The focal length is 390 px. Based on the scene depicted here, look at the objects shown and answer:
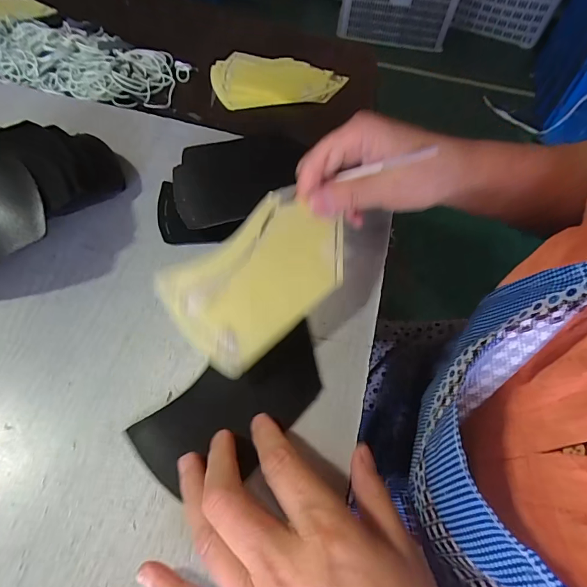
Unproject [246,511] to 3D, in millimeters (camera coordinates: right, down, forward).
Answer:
(-22, 102, 183)

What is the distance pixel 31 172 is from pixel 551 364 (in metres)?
0.37

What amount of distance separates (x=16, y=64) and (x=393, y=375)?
0.57 meters

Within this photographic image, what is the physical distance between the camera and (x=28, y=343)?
10.80 inches

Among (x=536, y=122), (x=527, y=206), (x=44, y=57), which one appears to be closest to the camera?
(x=527, y=206)

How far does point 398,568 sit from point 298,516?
0.05 metres

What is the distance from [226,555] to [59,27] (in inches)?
25.69

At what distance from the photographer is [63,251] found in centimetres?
31.5

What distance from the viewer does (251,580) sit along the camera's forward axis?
0.17 metres

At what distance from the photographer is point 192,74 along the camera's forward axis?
19.54 inches

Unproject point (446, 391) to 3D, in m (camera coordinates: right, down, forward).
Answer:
(0.100, 0.064, 0.254)

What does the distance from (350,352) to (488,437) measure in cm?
10.2

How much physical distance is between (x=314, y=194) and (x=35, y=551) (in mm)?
264

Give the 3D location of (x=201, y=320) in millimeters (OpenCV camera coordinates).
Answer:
(-57, 17, 240)

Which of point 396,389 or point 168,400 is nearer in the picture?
point 168,400

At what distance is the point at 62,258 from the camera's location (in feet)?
1.02

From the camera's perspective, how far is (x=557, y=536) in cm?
17.3

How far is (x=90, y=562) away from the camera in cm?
20.7

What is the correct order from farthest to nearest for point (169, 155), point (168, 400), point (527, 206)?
1. point (169, 155)
2. point (527, 206)
3. point (168, 400)

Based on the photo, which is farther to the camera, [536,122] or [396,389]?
[536,122]

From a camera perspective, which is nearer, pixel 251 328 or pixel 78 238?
pixel 251 328

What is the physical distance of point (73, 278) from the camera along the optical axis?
1.001 ft

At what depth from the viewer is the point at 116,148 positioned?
38.7 centimetres
